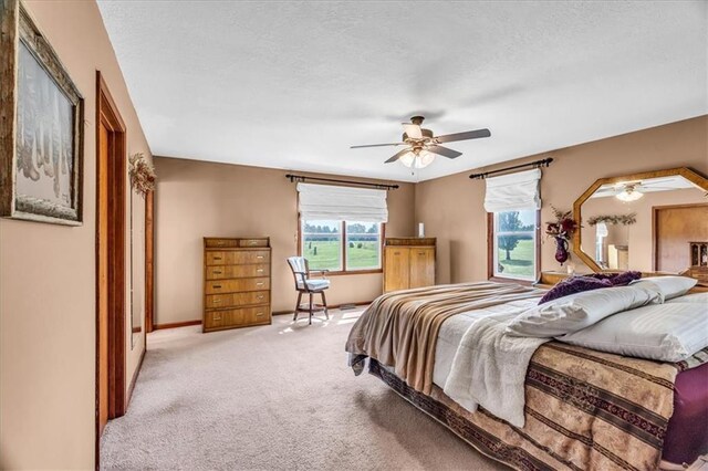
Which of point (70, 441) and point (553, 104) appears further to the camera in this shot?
point (553, 104)

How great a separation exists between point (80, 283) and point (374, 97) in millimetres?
2239

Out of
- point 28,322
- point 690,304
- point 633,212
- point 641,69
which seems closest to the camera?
point 28,322

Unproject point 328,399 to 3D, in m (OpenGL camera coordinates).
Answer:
(-0.20, -1.28, -2.71)

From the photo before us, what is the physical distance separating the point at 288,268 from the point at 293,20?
417 centimetres

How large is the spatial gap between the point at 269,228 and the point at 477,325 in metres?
3.98

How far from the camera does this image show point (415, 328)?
8.02ft

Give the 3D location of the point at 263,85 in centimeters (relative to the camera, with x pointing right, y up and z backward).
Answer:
(-66, 110, -256)

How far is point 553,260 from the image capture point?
4352mm

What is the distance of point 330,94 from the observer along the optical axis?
8.84ft

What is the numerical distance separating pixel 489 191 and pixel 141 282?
4.58 m

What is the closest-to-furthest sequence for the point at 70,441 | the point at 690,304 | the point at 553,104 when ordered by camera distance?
the point at 70,441 → the point at 690,304 → the point at 553,104

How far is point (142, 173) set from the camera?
298 centimetres

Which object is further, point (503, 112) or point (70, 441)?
point (503, 112)

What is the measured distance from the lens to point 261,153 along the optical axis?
4523 millimetres

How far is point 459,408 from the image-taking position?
2.12m

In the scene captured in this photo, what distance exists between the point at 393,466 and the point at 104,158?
264 centimetres

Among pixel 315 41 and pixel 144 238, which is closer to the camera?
pixel 315 41

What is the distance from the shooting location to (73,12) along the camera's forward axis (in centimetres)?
136

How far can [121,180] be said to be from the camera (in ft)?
7.86

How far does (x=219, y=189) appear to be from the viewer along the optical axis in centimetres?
507

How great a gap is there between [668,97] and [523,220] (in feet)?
7.46

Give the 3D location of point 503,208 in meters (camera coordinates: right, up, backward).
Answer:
(2.12, 0.38, -4.92)
